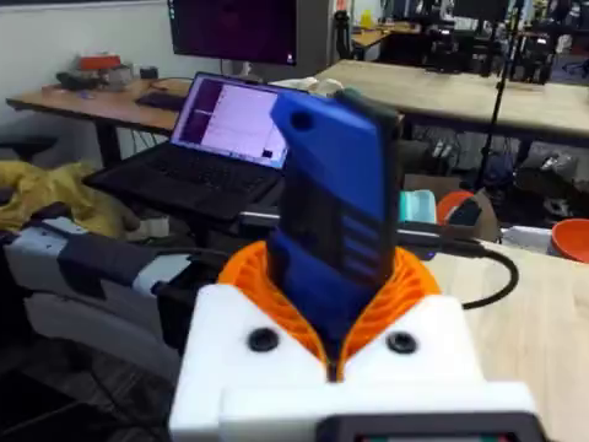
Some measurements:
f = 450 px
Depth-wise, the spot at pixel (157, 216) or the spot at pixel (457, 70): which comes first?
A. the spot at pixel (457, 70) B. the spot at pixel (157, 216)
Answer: B. the spot at pixel (157, 216)
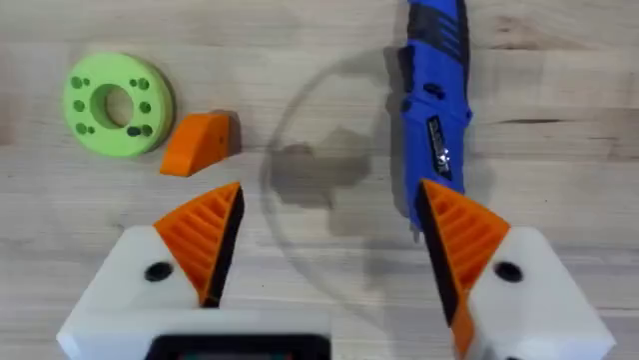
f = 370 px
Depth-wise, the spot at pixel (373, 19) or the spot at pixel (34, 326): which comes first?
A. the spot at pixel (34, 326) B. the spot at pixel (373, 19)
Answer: B. the spot at pixel (373, 19)
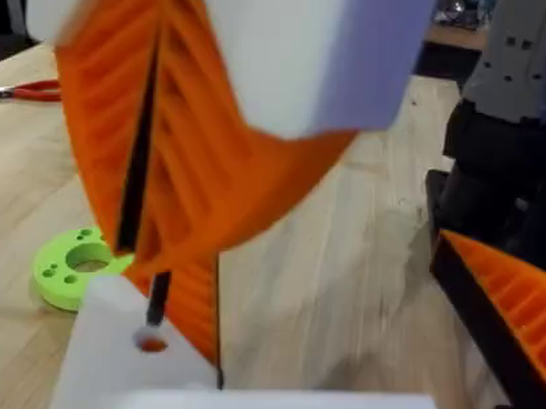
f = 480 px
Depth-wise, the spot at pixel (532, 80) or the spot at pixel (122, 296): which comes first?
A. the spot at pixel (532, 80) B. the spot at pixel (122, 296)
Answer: B. the spot at pixel (122, 296)
